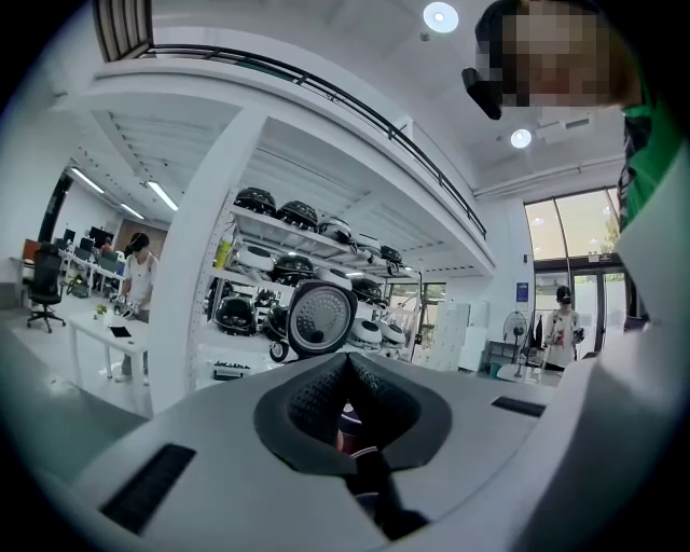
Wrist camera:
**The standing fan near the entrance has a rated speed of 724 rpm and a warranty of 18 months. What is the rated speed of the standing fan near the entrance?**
724 rpm

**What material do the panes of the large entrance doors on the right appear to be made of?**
They appear to be glass.

**What's the camera's distance to the raised rice cooker lid at x=320, y=318?**
2 ft.

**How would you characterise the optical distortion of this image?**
The image has strong fisheye distortion, with curved lines and dark corners.

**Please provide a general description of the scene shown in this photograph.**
The photograph shows a bright, white interior resembling a workshop or office, with an upper level bordered by a dark railing. Shelves in the middle hold many rounded black and white appliances, and an open lid rises in front of them. Several people are present, including one close to the camera at the upper right whose face is pixelated.

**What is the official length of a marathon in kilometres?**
42.195 kilometres

